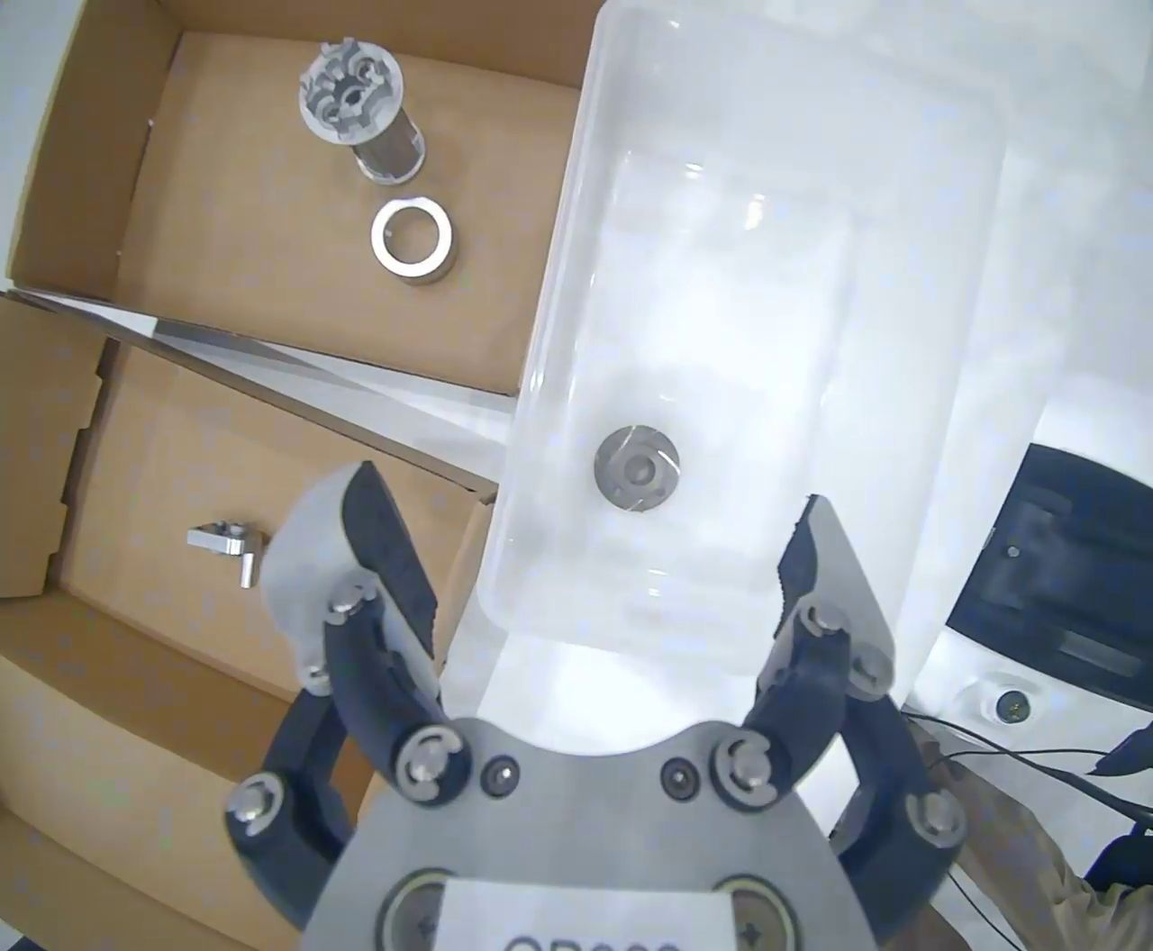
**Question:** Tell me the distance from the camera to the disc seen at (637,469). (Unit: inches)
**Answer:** The camera is separated from the disc seen at (637,469) by 10.6 inches.

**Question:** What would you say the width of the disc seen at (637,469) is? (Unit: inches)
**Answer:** To fit around the disc seen at (637,469), the fingers should spread 2.1 inches.

